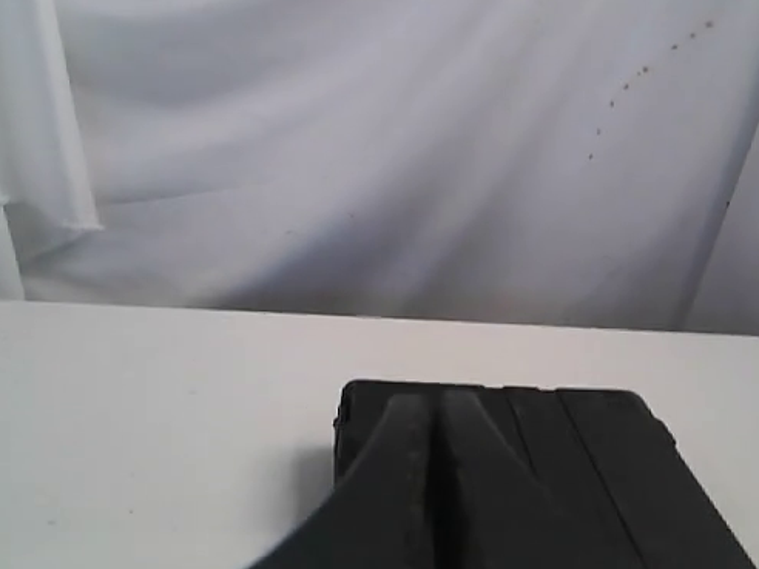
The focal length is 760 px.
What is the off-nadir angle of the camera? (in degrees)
67
